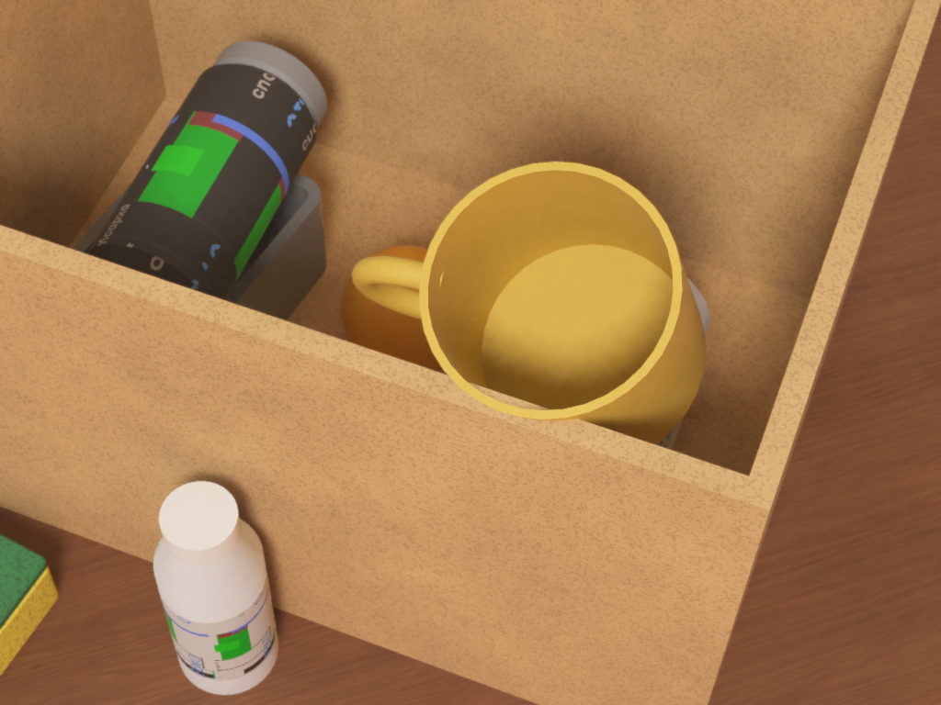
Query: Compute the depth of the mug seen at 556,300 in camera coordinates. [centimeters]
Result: 70.6
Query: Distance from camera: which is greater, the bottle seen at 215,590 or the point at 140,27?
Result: point at 140,27
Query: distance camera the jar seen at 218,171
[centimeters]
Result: 79.1
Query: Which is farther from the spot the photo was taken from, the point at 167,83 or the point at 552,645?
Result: point at 167,83
